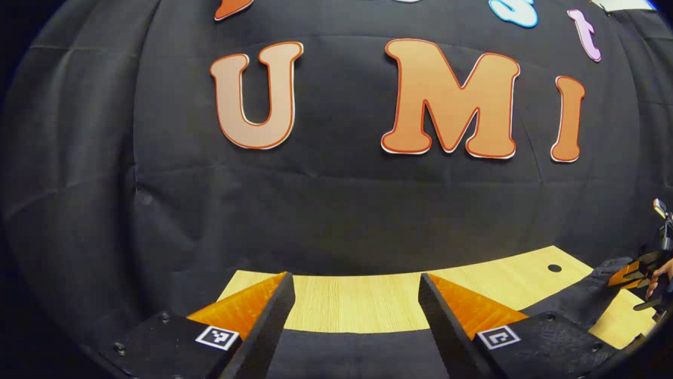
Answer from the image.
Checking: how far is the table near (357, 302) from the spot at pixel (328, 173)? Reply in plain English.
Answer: From the table near (357, 302) to the spot at pixel (328, 173) it is 14.7 inches.
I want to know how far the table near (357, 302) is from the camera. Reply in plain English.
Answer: The table near (357, 302) is at a depth of 21.2 inches.
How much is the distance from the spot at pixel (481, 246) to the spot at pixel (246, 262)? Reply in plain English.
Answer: The distance of the spot at pixel (481, 246) from the spot at pixel (246, 262) is about 28.2 inches.
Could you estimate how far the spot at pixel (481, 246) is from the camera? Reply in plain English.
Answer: The spot at pixel (481, 246) lies at roughly 23.5 inches from the camera.
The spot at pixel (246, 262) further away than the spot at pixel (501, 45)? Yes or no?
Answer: Yes.
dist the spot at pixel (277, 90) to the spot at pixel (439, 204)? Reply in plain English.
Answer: The spot at pixel (277, 90) and the spot at pixel (439, 204) sit about 20.6 inches from each other.
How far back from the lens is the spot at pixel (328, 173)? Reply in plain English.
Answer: The photo places the spot at pixel (328, 173) at a depth of 23.1 inches.
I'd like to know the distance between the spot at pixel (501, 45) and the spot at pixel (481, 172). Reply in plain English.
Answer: The straight-line distance between the spot at pixel (501, 45) and the spot at pixel (481, 172) is 15.4 inches.
